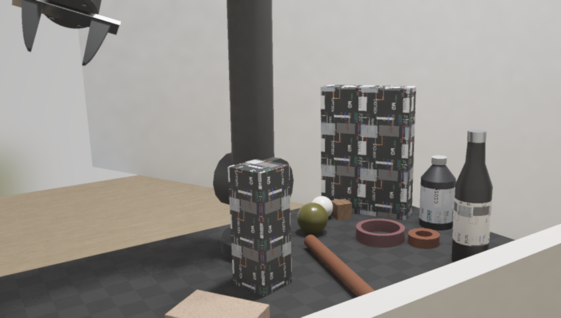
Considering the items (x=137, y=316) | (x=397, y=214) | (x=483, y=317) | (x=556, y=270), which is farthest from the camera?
(x=397, y=214)

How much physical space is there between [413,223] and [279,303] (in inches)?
17.15

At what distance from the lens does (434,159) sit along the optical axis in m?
1.064

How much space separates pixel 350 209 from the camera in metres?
1.151

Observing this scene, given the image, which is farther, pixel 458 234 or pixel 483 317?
pixel 458 234

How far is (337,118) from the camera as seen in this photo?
45.55 inches

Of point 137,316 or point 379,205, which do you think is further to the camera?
point 379,205

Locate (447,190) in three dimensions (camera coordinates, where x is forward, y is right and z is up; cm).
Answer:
(105.4, 33.4, -6.3)

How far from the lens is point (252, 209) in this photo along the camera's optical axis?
2.608 ft

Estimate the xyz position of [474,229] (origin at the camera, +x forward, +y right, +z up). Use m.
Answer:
(0.881, 0.324, -0.118)

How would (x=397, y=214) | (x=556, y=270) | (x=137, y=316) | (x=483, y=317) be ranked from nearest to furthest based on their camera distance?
(x=483, y=317)
(x=556, y=270)
(x=137, y=316)
(x=397, y=214)

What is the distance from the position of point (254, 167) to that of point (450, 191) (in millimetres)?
460

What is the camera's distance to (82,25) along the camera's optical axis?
68.7 centimetres

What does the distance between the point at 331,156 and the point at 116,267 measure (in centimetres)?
51.3

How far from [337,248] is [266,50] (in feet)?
1.275

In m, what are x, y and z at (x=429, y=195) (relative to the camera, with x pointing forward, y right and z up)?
(1.065, 0.301, -0.073)

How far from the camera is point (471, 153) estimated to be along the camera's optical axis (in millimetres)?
871

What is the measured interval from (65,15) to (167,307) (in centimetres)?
43.3

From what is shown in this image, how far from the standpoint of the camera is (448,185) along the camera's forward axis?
1053mm

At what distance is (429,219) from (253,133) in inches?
16.64

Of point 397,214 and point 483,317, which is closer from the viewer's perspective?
point 483,317

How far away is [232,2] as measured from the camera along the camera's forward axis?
87.3 centimetres

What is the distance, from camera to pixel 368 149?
1139 millimetres
